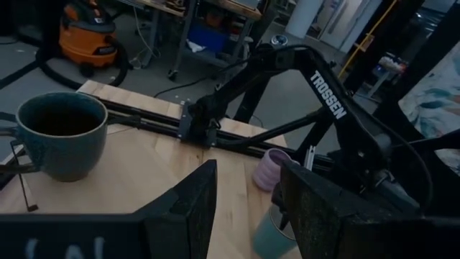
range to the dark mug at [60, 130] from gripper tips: 0.365 meters.
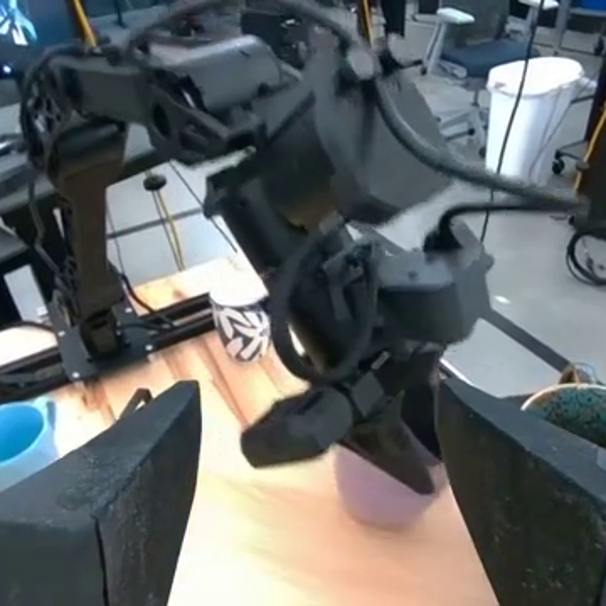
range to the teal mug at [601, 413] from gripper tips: 0.327 meters.
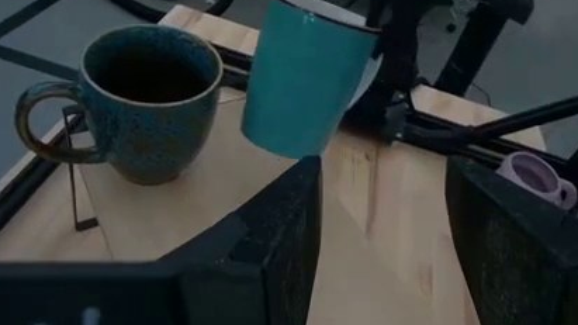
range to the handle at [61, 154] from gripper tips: 0.323 meters.
